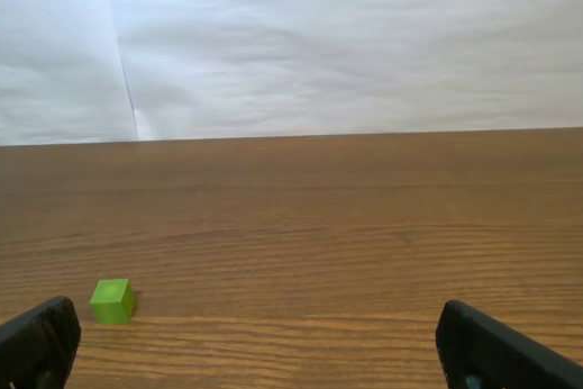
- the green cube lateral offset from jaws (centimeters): left 12
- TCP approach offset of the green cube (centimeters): 16
